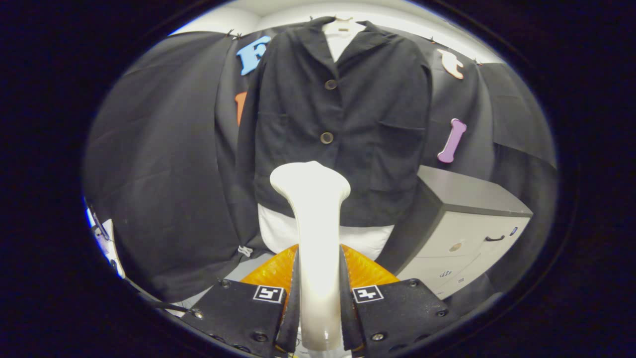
### What's the 3D distance pixel (278,279) to the black jacket located at (343,124) (centimetres)?
28.0 centimetres

### From the camera, how far is pixel (196,239) (centimetres)?
84.9 centimetres

### The black jacket located at (343,124) and pixel (211,113): which of them is farther from the lens?
pixel (211,113)

### Does pixel (263,221) lie farther from the camera than pixel (256,258)? Answer yes or no.
no

### Does pixel (252,119) appear closer to the camera than pixel (278,279) in this picture? Answer yes or no.
no

### What's the camera depth reading for pixel (216,134) (centimetres)?
79.1 centimetres

### How far would I have to move to get from pixel (211,113) to pixel (216,134) in a straight line (centimetres)?
16.1 centimetres

